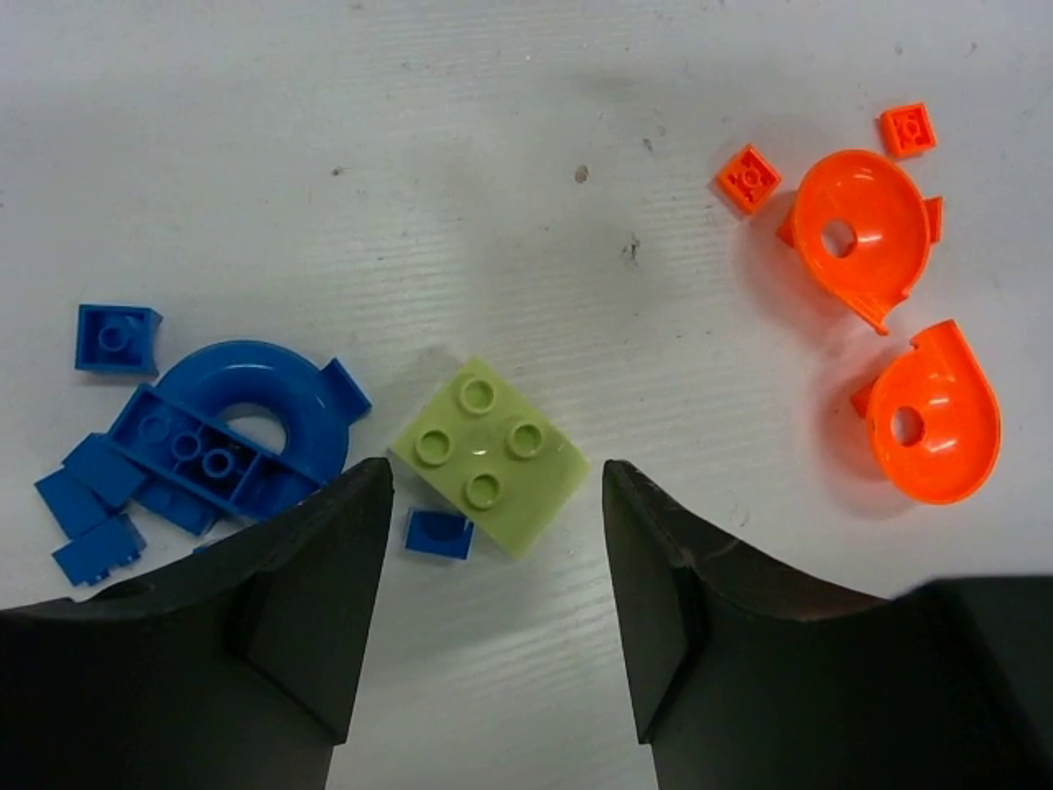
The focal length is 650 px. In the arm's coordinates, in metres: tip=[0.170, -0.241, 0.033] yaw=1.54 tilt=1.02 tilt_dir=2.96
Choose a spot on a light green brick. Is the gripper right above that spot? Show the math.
Light green brick: pixel (484, 448)
Where the gripper would land: (497, 474)
Gap right in the image ≈ -0.002 m
Gap up in the image ≈ 0.007 m
Image right, in the arm's axes = (cos(yaw), sin(yaw)) = (cos(1.54), sin(1.54)) = (0.031, 1.000)
Image up, in the arm's axes = (-sin(yaw), cos(yaw)) = (-1.000, 0.031)
Move = gap right × image right + gap up × image up = -0.002 × (0.031, 1.000) + 0.007 × (-1.000, 0.031) = (-0.007, -0.002) m
Goal = tip + move = (0.170, -0.241) + (-0.007, -0.002) = (0.163, -0.243) m
Distance to move = √((-0.007)² + (-0.002)²) = 0.007 m
Lined up (within 0.02 m)? 0.007 < 0.02, so yes
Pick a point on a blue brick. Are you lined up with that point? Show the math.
Blue brick: pixel (115, 336)
Where the gripper would land: (497, 474)
Gap right in the image ≈ -0.091 m
Gap up in the image ≈ 0.033 m
Image right, in the arm's axes = (cos(yaw), sin(yaw)) = (cos(1.54), sin(1.54)) = (0.031, 1.000)
Image up, in the arm's axes = (-sin(yaw), cos(yaw)) = (-1.000, 0.031)
Move = gap right × image right + gap up × image up = -0.091 × (0.031, 1.000) + 0.033 × (-1.000, 0.031) = (-0.036, -0.090) m
Goal = tip + move = (0.170, -0.241) + (-0.036, -0.090) = (0.134, -0.331) m
Distance to move = √((-0.036)² + (-0.090)²) = 0.097 m
Lined up (within 0.02 m)? 0.097 ≥ 0.02, so no
